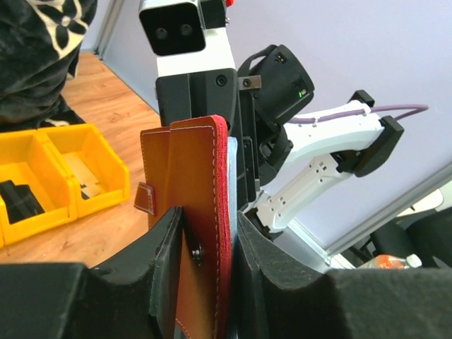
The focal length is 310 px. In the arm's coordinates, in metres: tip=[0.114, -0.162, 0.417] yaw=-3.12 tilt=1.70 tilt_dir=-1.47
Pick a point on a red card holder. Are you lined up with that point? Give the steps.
Red card holder: at (192, 190)
Going straight down, the gripper lands: below the image
Gap right in the image ≈ -0.018 m
Gap up in the image ≈ -0.014 m, after correcting for the viewing angle (in raw pixels, the point is above the landing spot)
Image right, in the arm's axes = (cos(yaw), sin(yaw)) = (cos(-3.12), sin(-3.12)) = (-1.000, -0.022)
Image up, in the arm's axes = (-sin(yaw), cos(yaw)) = (0.022, -1.000)
Move = gap right × image right + gap up × image up = -0.018 × (-1.000, -0.022) + (-0.014) × (0.022, -1.000) = (0.018, 0.014) m
New position = tip + move = (0.114, -0.162) + (0.018, 0.014) = (0.132, -0.148) m
Length of the move = √(0.018² + 0.014²) = 0.023 m
Lined up (within 0.02 m)? 0.023 ≥ 0.02, so no
